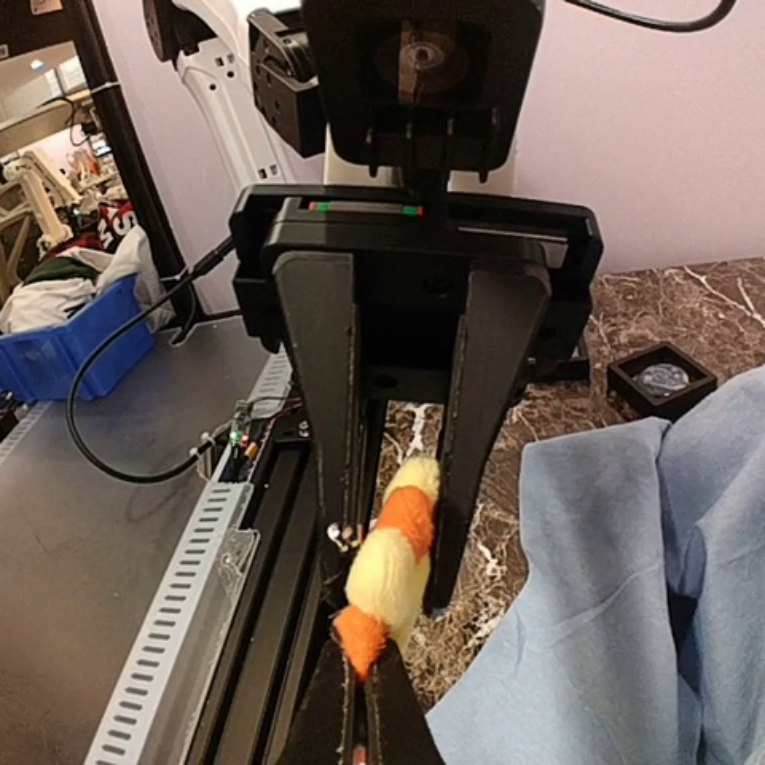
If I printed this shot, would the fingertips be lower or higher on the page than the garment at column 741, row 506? lower
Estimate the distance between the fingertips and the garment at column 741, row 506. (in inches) 7.6 in
